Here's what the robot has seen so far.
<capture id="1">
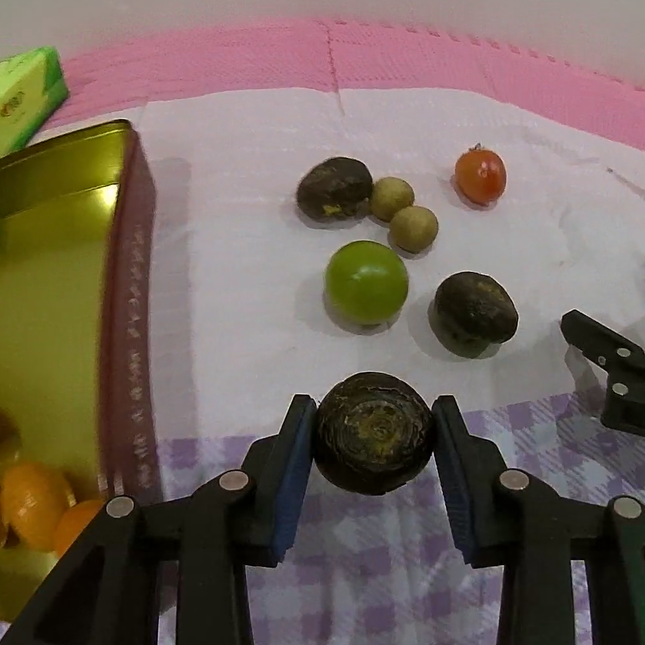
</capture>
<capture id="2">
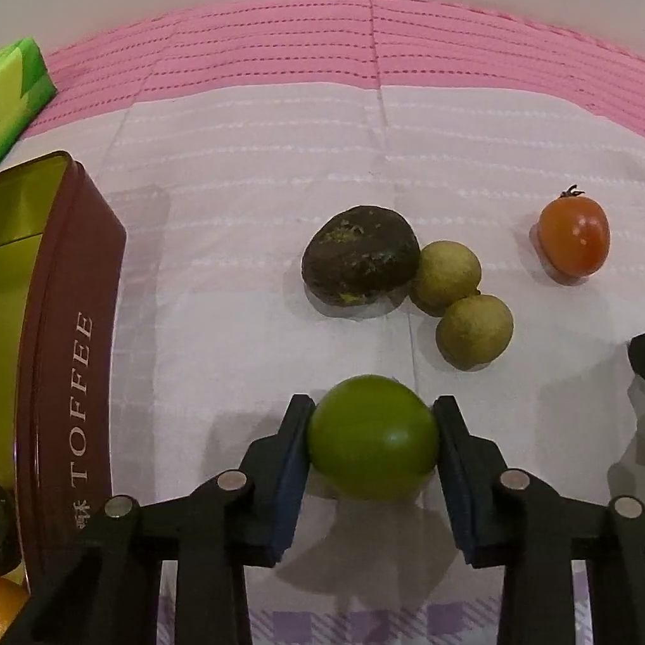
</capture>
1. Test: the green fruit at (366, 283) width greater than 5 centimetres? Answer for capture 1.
no
